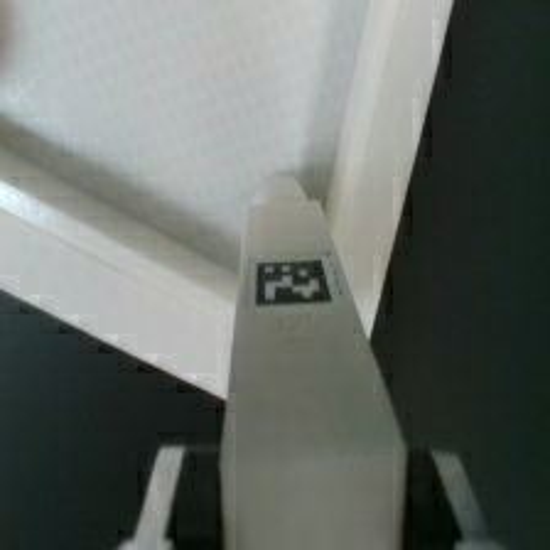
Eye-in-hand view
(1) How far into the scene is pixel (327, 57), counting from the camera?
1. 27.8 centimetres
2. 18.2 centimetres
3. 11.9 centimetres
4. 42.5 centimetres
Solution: 2.
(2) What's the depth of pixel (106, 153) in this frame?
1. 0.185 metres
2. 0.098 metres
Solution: 1.
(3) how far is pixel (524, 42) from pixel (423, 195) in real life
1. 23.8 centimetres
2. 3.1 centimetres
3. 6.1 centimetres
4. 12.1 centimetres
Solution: 3.
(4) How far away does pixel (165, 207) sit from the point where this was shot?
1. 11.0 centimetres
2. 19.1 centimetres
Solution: 2.
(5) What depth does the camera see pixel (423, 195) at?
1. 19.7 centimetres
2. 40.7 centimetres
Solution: 1.
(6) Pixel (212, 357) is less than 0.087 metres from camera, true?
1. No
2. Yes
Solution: 1.
